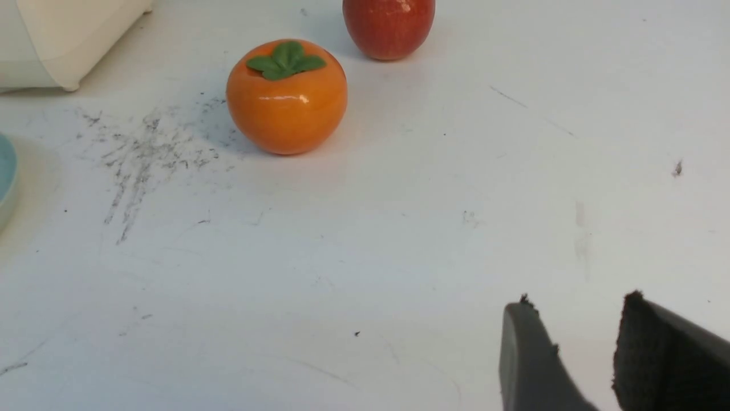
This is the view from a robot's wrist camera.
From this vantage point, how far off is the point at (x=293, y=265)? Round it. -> approximately 30 cm
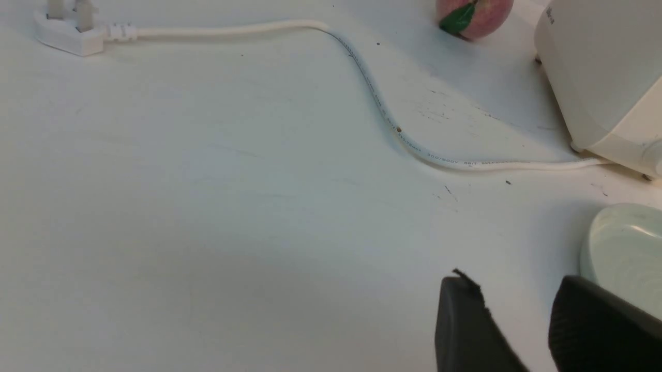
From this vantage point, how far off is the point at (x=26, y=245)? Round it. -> approximately 18 cm
